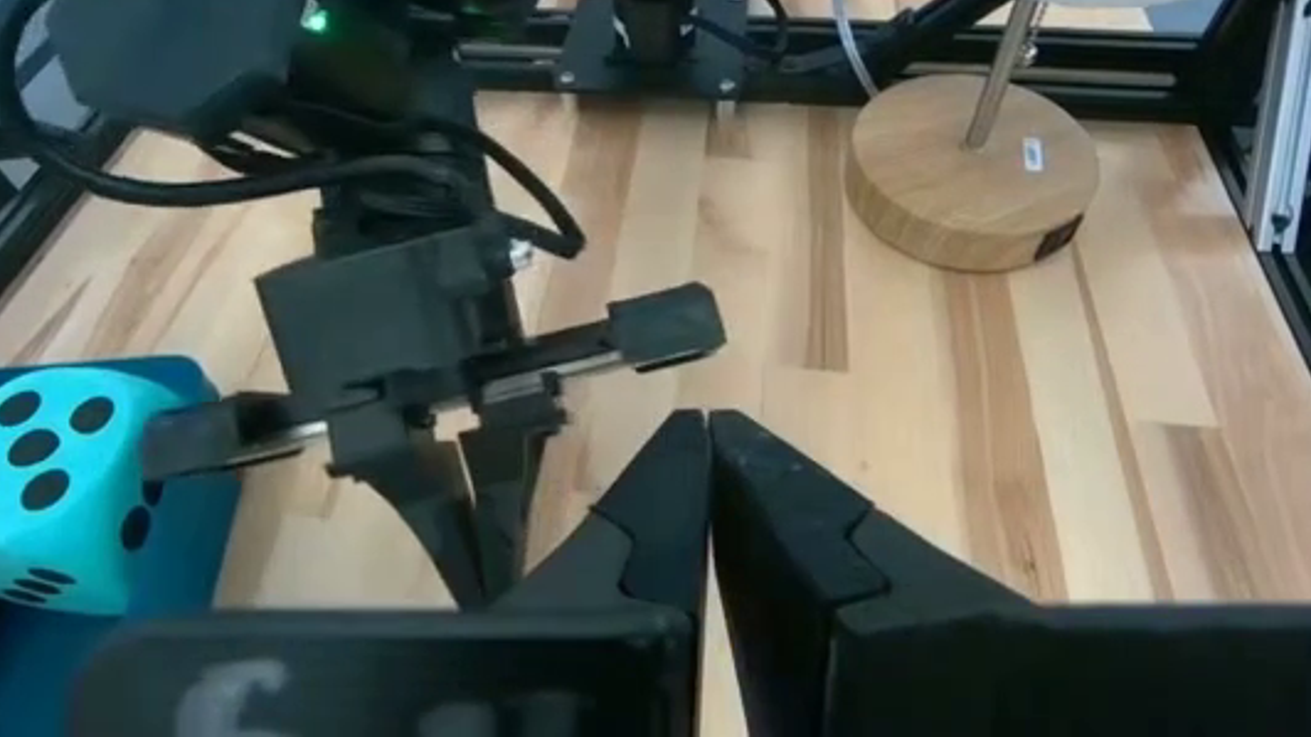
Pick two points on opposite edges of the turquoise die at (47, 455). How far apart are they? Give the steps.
Real size ≈ 9.4 cm
Opposite edges: (6, 596), (74, 367)
Apparent size = √((74 − 6)² + (596 − 367)²) = 239 px
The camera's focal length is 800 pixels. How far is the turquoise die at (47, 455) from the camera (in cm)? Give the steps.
Depth = focal length × real size ÷ apparent size = 800 × 9.4 ÷ 239 = 31.5 cm
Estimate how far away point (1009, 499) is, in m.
0.365
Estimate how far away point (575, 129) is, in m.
0.537
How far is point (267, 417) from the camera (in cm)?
25.2
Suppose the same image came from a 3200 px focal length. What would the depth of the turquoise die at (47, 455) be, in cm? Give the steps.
Depth = focal length × real size ÷ apparent size = 3200 × 9.4 ÷ 239 = 125.9 cm
